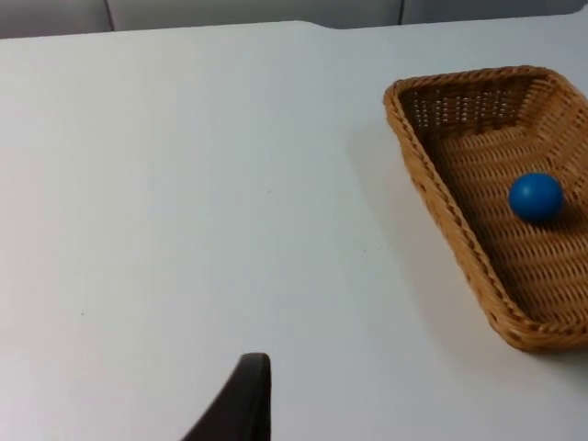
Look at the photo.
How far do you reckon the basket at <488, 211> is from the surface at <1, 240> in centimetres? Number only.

43.9

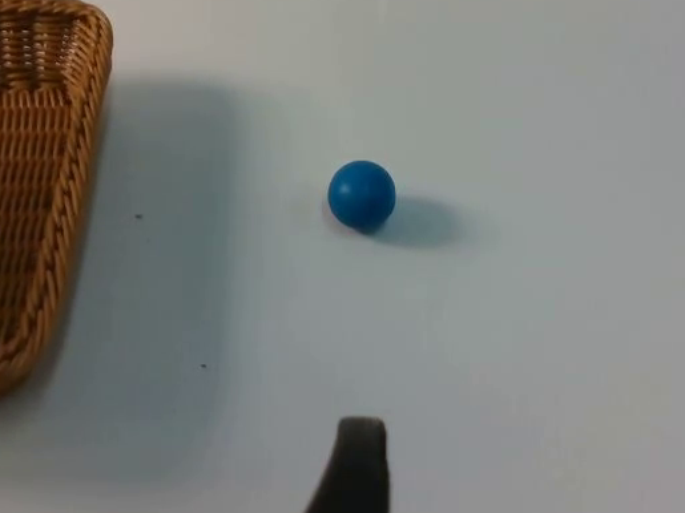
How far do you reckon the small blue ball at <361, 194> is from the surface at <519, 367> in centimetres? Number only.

13.9

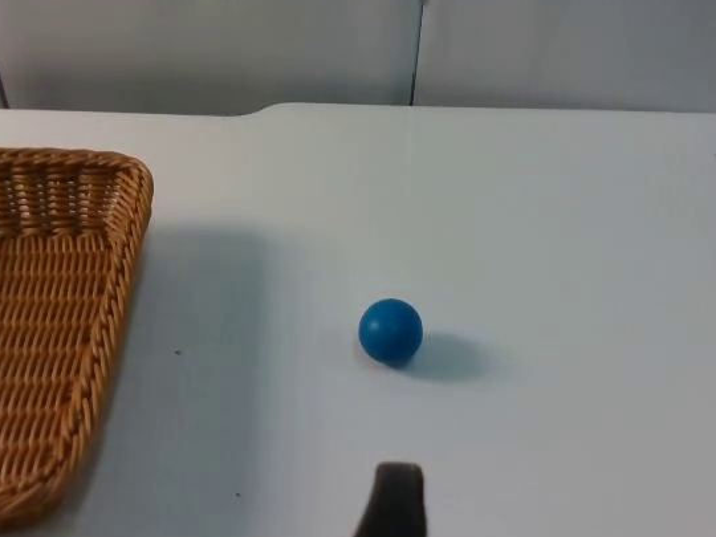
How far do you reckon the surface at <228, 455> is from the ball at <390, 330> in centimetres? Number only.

12.8

